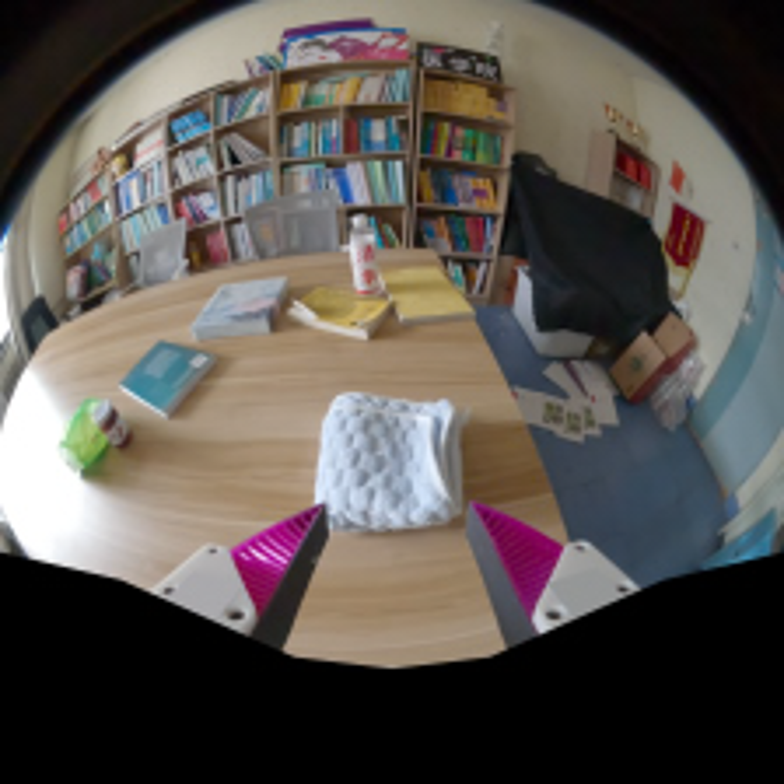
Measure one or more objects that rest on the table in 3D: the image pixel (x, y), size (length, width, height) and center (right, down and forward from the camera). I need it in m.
folded white towel: [383, 463], [0.181, 0.179, 0.075], [-0.003, 0.093, 0.386] m

